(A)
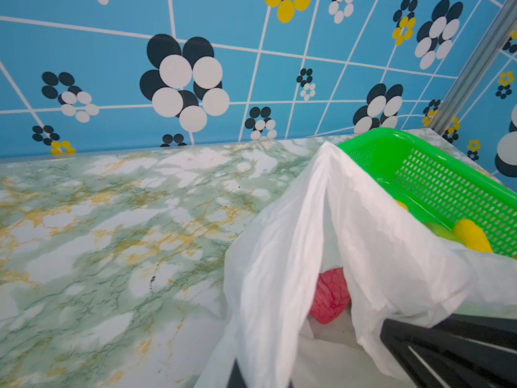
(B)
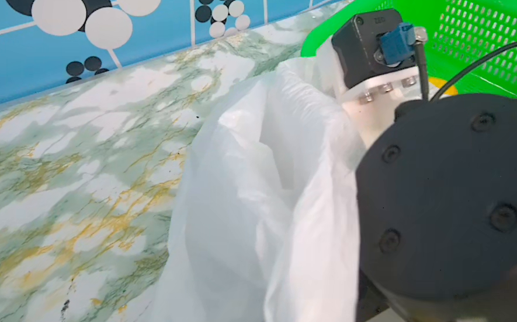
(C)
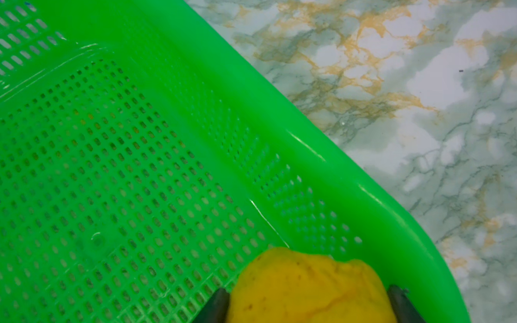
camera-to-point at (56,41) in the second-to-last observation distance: 0.479 m
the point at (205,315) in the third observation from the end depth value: 0.307 m
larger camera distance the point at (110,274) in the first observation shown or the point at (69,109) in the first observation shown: the point at (69,109) in the first observation shown
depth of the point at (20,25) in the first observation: 0.344 m
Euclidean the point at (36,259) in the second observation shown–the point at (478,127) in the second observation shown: 0.357 m
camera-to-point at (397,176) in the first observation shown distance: 0.509 m
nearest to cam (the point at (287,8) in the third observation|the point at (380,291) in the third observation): the point at (380,291) in the third observation
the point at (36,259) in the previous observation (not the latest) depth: 0.355 m
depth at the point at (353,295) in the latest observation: 0.074 m
